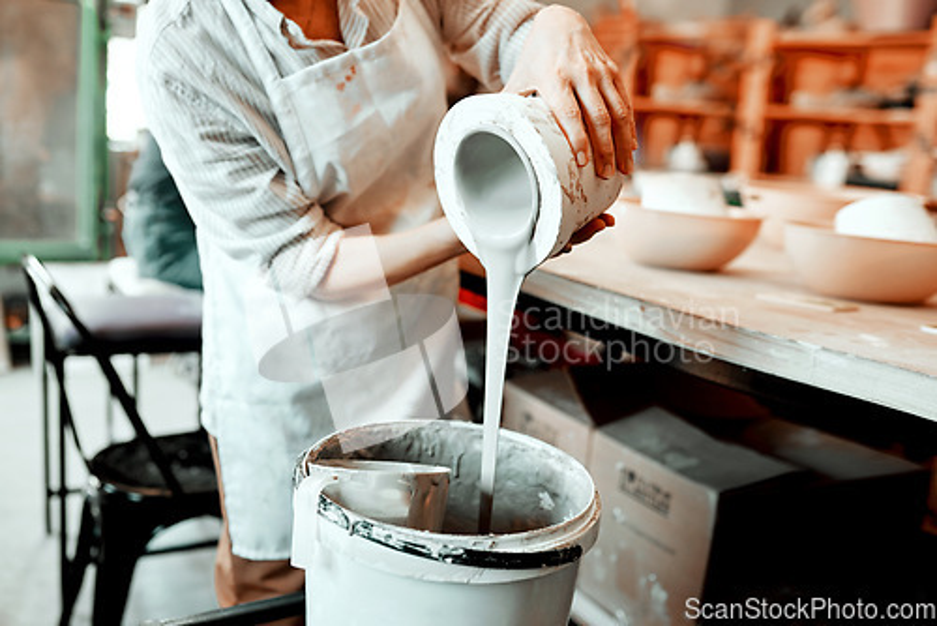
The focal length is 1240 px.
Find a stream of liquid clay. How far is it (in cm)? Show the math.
Pixel: (503, 298)
Endpoints: (484, 531), (510, 186)
Apparent size = √((510 - 484)² + (531 - 186)²) = 346 px
Physical size ≈ 39.2 cm
Distance from the camera = focal length · physical size / apparent size = 1240 · 39.2 / 346 = 140.5 cm
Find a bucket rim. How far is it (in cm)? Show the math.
Pixel: (471, 544)
Endpoints: (295, 484), (594, 540)
Apparent size = √((594 - 295)² + (540 - 484)²) = 304 px
Physical size ≈ 29.7 cm
Distance from the camera = focal length · physical size / apparent size = 1240 · 29.7 / 304 = 121.1 cm
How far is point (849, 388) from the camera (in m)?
1.466
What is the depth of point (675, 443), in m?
2.065
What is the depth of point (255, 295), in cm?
173.4
